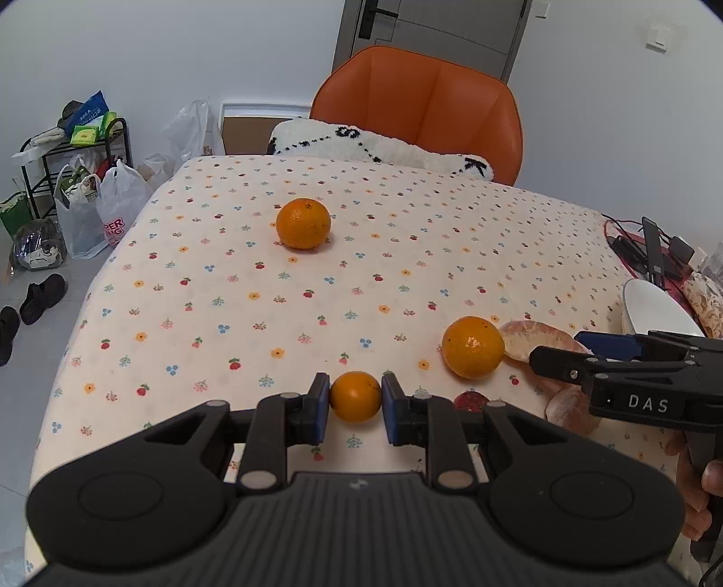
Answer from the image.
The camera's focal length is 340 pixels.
Q: What is the depth value of the red fruit seen at (470, 400)? I need it in centimetres.
A: approximately 16.9 cm
Q: What is the depth value of the tablecloth seen at (226, 289)? I need it in centimetres.
A: approximately 21.8 cm
Q: What is the depth value of point (179, 128)? I need it in centimetres.
A: approximately 109.3 cm
Q: What is the depth value of point (568, 367)? I need it in centimetres.
A: approximately 16.6 cm
